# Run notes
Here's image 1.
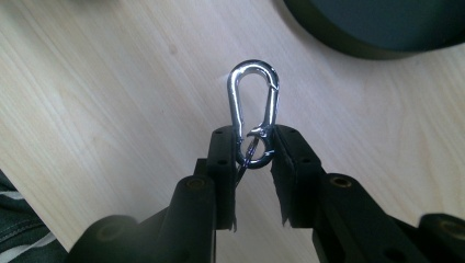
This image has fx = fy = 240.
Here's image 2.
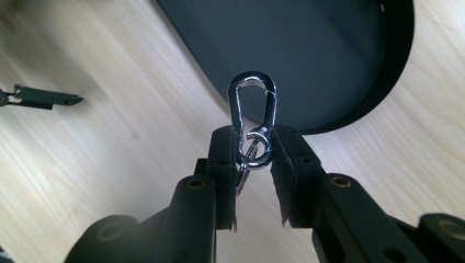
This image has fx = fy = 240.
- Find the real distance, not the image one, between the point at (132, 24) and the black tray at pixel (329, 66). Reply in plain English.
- My estimate is 6.6 inches.
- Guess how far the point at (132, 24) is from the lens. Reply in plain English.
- Around 7.7 inches.
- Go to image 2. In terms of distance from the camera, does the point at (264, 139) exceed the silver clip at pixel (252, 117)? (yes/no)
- No
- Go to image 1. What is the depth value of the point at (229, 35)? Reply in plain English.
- It's about 6.2 inches away.
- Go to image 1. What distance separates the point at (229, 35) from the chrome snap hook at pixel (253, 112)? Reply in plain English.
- 2.1 inches
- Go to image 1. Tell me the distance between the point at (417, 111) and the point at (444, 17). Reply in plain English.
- About 2.4 inches, straight-line.
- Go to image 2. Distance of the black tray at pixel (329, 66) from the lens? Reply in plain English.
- The depth is 7.8 inches.
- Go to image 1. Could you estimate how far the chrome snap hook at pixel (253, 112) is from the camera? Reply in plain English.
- The chrome snap hook at pixel (253, 112) sits about 6.4 inches away.
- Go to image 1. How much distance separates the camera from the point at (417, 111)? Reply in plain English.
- Approximately 6.3 inches.
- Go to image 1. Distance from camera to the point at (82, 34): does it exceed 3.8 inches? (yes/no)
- Yes
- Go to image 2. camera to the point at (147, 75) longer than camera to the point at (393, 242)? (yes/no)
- Yes
